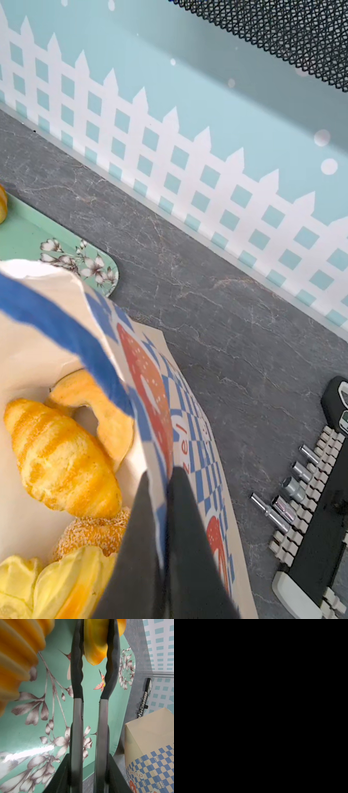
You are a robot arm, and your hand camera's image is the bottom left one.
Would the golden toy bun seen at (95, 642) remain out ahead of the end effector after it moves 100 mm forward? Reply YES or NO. NO
